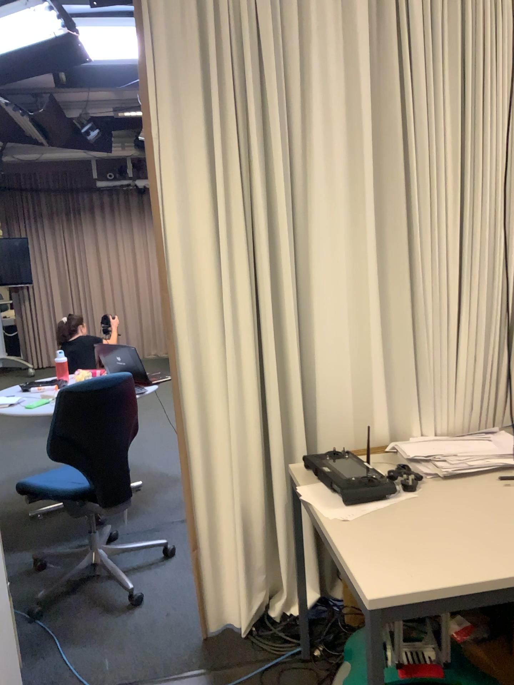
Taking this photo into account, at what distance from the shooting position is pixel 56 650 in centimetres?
219

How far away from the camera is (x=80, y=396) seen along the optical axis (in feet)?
7.70

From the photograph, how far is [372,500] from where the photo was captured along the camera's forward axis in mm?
1649

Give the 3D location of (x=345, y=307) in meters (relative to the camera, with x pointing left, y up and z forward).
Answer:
(-0.33, 0.12, 2.15)

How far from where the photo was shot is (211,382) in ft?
6.88

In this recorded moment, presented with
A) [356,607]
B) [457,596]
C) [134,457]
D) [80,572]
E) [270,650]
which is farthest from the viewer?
[134,457]

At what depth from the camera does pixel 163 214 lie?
1.97 metres

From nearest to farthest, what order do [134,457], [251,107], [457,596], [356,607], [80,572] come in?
1. [457,596]
2. [356,607]
3. [251,107]
4. [80,572]
5. [134,457]

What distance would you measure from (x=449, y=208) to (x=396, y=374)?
0.65m

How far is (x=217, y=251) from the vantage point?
201cm

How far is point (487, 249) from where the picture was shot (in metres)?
2.16

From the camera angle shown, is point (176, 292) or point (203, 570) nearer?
point (176, 292)

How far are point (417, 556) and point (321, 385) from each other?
2.93 feet

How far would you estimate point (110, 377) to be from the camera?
2492mm

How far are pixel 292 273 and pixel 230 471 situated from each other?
77 centimetres

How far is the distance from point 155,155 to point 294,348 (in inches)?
32.9

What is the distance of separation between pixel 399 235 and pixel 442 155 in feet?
1.04

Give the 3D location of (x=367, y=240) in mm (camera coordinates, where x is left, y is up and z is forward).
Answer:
(-408, 374, 2154)

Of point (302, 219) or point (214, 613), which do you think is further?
point (214, 613)

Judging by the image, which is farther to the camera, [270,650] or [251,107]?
[270,650]

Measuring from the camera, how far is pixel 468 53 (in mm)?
2035

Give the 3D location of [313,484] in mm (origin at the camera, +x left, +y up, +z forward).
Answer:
(-171, -447, 1784)

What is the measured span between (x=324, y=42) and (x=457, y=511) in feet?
5.18
